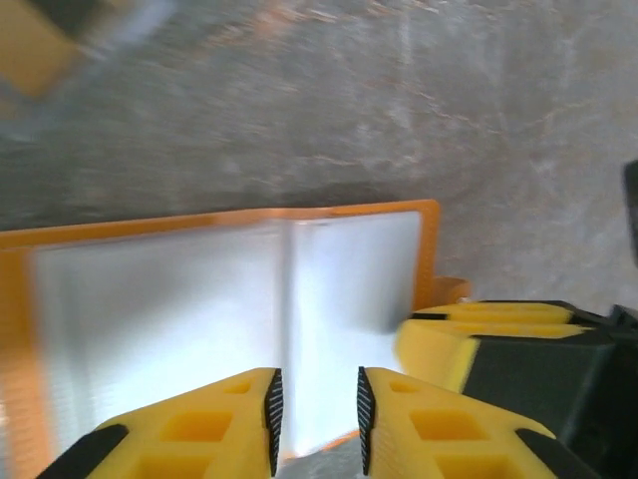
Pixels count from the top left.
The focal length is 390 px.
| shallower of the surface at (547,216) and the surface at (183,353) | the surface at (183,353) |
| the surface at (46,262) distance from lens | 3.7 inches |
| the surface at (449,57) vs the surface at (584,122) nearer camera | the surface at (449,57) |
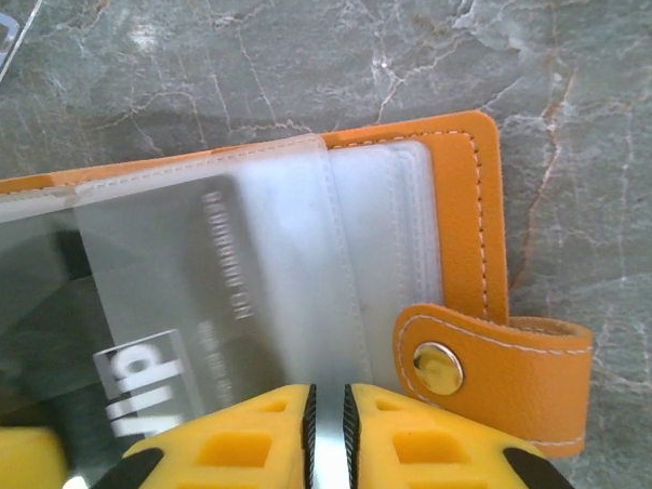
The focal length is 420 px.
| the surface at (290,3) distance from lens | 3.4 inches |
